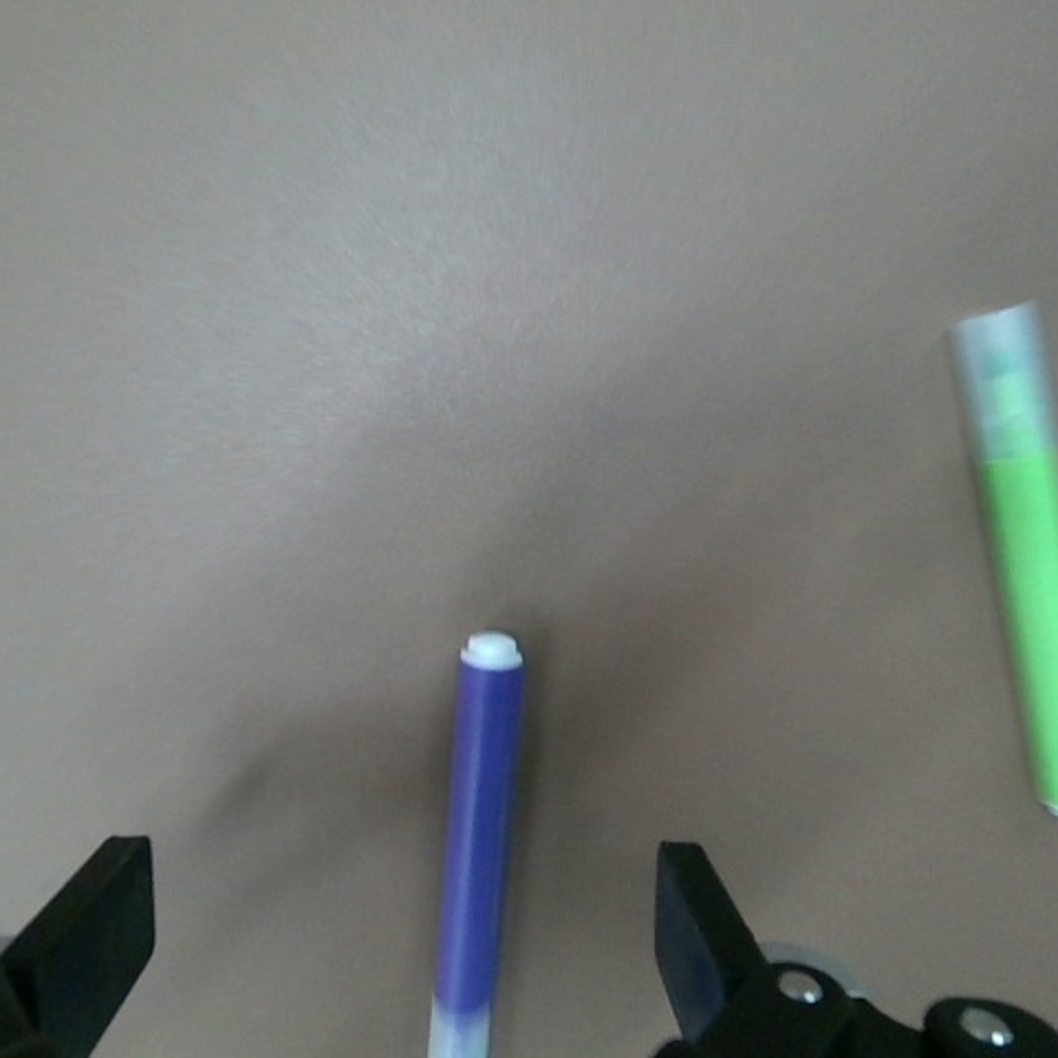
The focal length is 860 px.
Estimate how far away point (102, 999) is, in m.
0.130
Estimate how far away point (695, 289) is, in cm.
20.8
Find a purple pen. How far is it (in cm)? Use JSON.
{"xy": [490, 662], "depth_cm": 20.5}
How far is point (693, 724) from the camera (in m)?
0.220
